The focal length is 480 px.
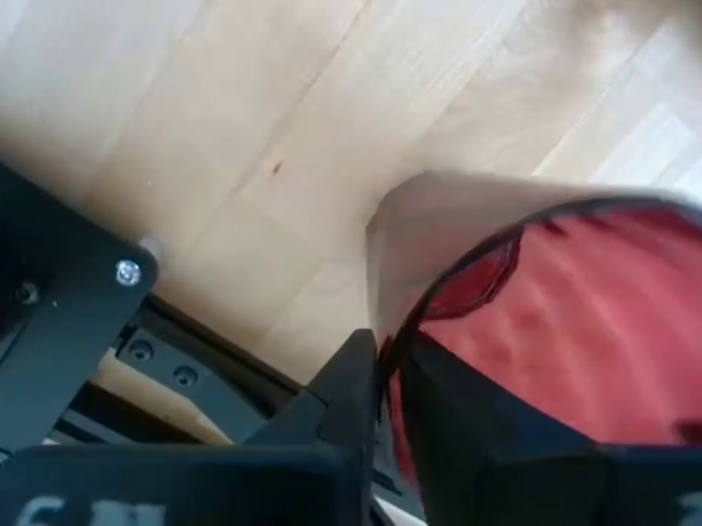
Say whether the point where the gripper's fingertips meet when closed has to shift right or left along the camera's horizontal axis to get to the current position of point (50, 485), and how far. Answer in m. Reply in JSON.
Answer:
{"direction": "left", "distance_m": 0.029}

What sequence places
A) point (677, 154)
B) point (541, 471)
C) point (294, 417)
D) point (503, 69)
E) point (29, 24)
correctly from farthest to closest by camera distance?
point (677, 154), point (503, 69), point (29, 24), point (294, 417), point (541, 471)

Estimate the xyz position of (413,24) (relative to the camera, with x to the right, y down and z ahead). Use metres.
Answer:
(0.024, -0.093, 0.185)

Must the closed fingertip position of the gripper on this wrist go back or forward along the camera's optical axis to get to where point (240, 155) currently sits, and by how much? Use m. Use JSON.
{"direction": "forward", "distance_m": 0.085}

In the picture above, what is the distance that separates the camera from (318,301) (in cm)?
22.5

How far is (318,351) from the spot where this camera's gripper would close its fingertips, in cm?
13.0

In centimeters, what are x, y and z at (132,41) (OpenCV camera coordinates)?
(-8.1, -8.2, 17.3)

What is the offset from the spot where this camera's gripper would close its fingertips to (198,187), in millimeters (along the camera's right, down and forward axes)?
(-71, -52, 87)

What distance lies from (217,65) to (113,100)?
0.042 m

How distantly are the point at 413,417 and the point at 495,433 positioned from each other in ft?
0.078

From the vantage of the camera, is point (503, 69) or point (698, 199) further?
point (698, 199)

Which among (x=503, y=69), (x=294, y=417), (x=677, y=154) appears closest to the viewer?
(x=294, y=417)

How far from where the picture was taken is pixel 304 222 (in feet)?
0.685

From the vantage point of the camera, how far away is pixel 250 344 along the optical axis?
0.752 feet

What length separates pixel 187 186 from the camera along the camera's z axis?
0.643 ft

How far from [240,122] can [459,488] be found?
16.5cm

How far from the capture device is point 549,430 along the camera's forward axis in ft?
0.204

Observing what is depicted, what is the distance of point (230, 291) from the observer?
0.216 meters

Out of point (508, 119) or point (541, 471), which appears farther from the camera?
point (508, 119)

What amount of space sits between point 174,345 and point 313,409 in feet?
0.486

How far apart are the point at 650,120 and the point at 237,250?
19.3 centimetres

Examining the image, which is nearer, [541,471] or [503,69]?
[541,471]

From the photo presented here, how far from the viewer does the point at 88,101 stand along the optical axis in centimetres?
17.8

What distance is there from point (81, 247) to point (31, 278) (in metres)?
0.024

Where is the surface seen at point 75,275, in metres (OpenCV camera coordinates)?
(-0.109, 0.005, 0.183)

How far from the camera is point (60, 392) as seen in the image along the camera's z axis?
199 millimetres

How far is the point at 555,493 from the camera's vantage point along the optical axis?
41 millimetres
